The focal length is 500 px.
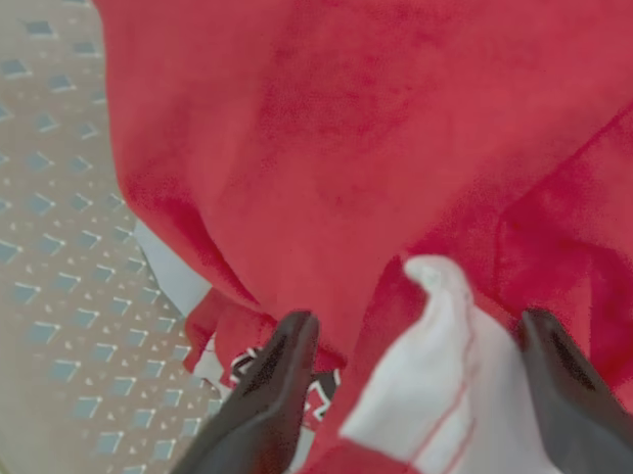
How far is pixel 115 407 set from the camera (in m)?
0.175

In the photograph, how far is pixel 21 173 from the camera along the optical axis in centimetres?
17.5

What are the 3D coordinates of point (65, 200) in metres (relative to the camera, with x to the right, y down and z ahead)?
(-0.084, -0.012, 0.190)

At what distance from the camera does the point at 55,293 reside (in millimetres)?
179

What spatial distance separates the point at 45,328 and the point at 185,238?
54 mm

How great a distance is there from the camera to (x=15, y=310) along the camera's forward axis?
164 mm

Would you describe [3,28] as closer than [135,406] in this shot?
Yes

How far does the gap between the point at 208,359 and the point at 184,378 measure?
0.011m

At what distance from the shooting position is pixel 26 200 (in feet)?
0.579

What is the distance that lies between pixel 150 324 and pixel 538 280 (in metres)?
0.152

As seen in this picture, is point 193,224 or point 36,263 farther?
point 36,263

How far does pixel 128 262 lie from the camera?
0.670 ft

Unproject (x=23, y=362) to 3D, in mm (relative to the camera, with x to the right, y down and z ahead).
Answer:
(-85, 37, 158)

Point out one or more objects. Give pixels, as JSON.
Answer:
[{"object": "white cuff", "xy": [439, 395]}]

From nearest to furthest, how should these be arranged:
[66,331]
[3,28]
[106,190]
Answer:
[3,28], [66,331], [106,190]

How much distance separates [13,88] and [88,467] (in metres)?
0.114

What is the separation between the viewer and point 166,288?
209 millimetres

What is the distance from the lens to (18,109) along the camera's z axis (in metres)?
0.170
